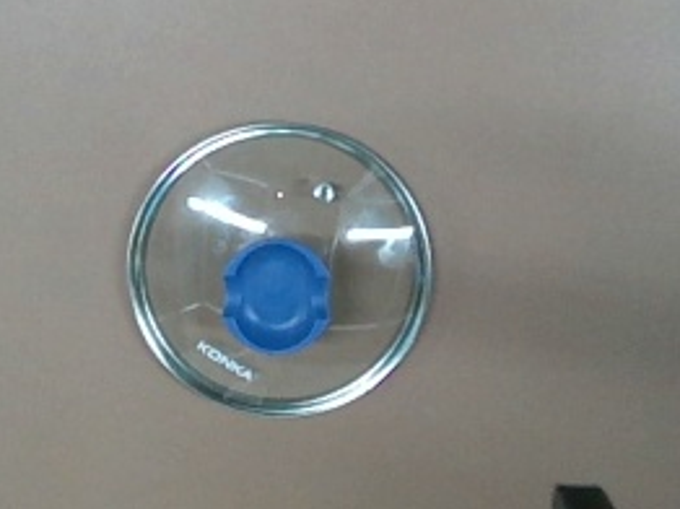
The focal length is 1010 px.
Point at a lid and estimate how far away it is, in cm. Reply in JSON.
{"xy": [281, 292], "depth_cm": 51.6}
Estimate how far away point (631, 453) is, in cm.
59.9
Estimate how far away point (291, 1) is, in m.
0.556
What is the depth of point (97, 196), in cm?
57.1
